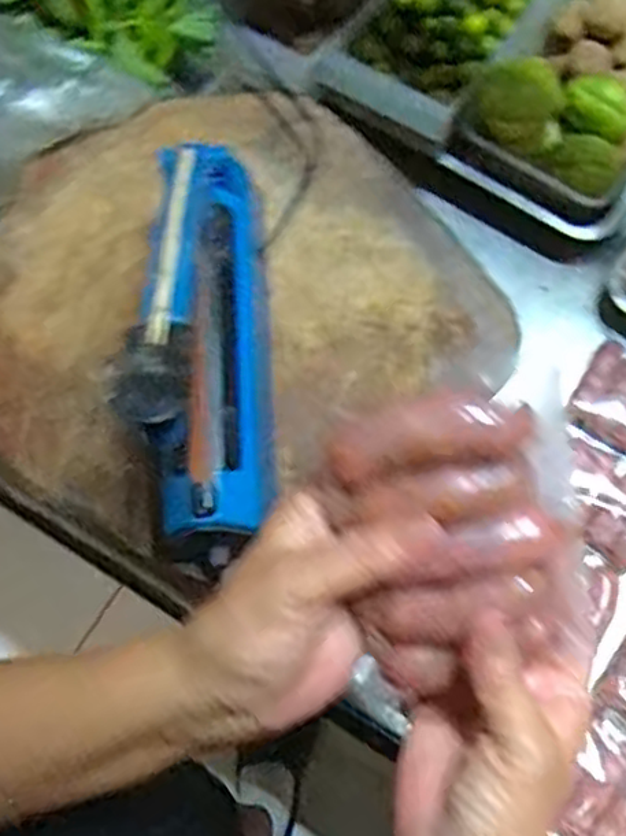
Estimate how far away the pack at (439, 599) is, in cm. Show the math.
Edges: (352, 421), (444, 691)
Real size ≈ 11.8 cm
Size in pixels = sqrt((444 - 352)^2 + (691 - 421)^2) = 285 px
Focal length ≈ 840 px
Depth = focal length * real size / size in pixels = 840 * 11.8 / 285 = 34.8 cm
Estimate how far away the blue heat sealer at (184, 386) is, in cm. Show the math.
Edges: (186, 143), (205, 573)
Real size ≈ 29.5 cm
Size in pixels = sqrt((205 - 186)^2 + (573 - 143)^2) = 430 px
Depth = focal length * real size / size in pixels = 840 * 29.5 / 430 = 57.6 cm
